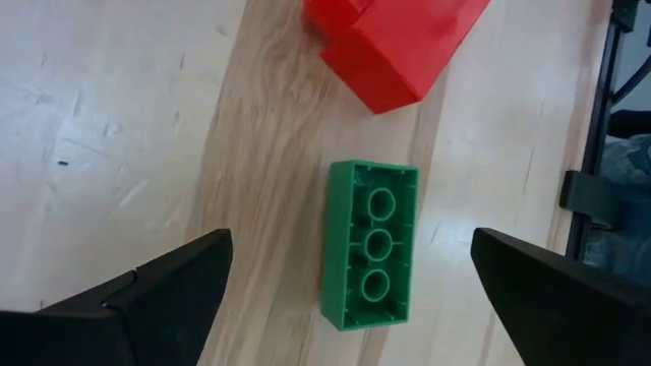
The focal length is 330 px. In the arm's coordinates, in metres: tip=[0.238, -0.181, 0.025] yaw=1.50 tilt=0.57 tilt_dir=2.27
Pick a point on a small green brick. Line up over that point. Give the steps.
Small green brick: at (371, 245)
Going straight down, the gripper lands at: (333, 237)
Offset right in the picture ≈ 0.016 m
Offset up in the picture ≈ -0.004 m
Picture right, in the arm's axes = (cos(yaw), sin(yaw)) = (cos(1.50), sin(1.50)) = (0.071, 0.997)
Picture up, in the arm's axes = (-sin(yaw), cos(yaw)) = (-0.997, 0.071)
Move = offset right × picture right + offset up × picture up = 0.016 × (0.071, 0.997) + (-0.004) × (-0.997, 0.071) = (0.005, 0.016) m
New position = tip + move = (0.238, -0.181) + (0.005, 0.016) = (0.243, -0.165) m
Length of the move = √(0.005² + 0.016²) = 0.017 m
Lined up already (within 0.02 m)? 0.017 < 0.02, so yes
